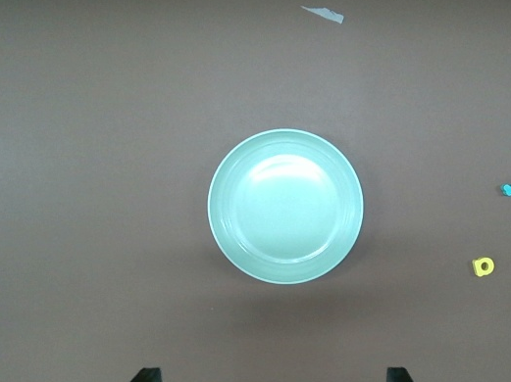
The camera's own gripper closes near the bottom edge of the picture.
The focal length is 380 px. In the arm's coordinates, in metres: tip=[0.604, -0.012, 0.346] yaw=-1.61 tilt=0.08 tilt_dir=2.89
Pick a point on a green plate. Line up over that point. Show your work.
Green plate: pixel (284, 208)
Going straight down, the gripper lands at: (295, 237)
Error right in the image ~ -0.014 m
Error up in the image ~ 0.038 m
Image right, in the arm's axes = (cos(yaw), sin(yaw)) = (cos(-1.61), sin(-1.61)) = (-0.039, -0.999)
Image up, in the arm's axes = (-sin(yaw), cos(yaw)) = (0.999, -0.039)
Move = error right * image right + error up * image up = -0.014 * (-0.039, -0.999) + 0.038 * (0.999, -0.039) = (0.039, 0.013) m
Goal = tip + move = (0.604, -0.012) + (0.039, 0.013) = (0.643, 0.001) m
Length of the move = sqrt(0.039**2 + 0.013**2) = 0.041 m
Lined up before the move (within 0.02 m)? 0.041 >= 0.02, so no
